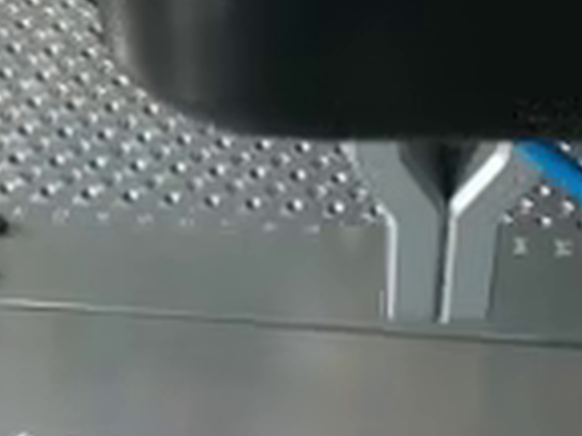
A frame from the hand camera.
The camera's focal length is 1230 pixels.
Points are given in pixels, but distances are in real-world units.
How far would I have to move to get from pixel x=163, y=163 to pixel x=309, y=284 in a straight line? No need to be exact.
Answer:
105mm
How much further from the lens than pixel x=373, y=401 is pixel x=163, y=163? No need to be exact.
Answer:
93mm
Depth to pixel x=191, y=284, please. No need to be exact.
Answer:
561mm
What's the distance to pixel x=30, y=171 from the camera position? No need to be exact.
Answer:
608mm
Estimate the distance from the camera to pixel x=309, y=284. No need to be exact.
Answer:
560mm
